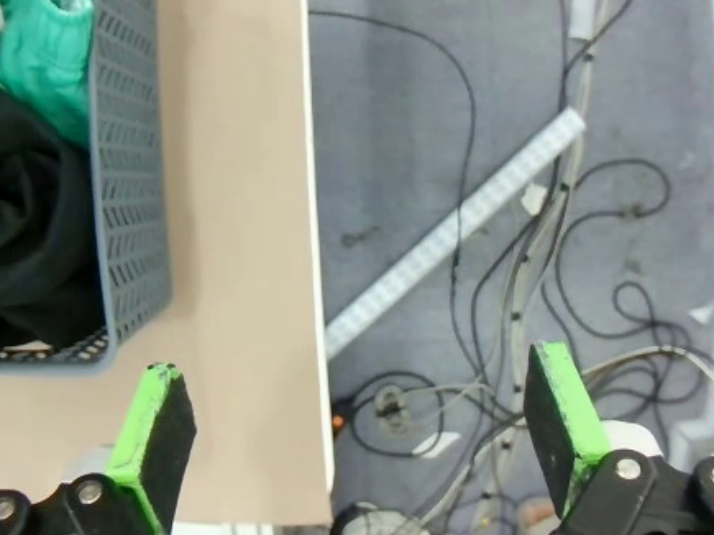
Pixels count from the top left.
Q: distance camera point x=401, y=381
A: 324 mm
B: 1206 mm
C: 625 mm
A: B: 1206 mm
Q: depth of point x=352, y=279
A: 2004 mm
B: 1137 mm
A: B: 1137 mm
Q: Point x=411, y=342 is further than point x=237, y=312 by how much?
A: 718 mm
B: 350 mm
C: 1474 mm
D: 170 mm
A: A: 718 mm
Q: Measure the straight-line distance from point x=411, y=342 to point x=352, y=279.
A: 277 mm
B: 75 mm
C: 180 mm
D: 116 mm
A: C: 180 mm
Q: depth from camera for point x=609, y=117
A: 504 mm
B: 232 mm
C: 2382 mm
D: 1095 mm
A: D: 1095 mm
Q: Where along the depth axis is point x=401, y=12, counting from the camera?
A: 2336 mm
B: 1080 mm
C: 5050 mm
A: B: 1080 mm
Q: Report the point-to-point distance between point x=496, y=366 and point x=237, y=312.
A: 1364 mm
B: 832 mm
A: B: 832 mm
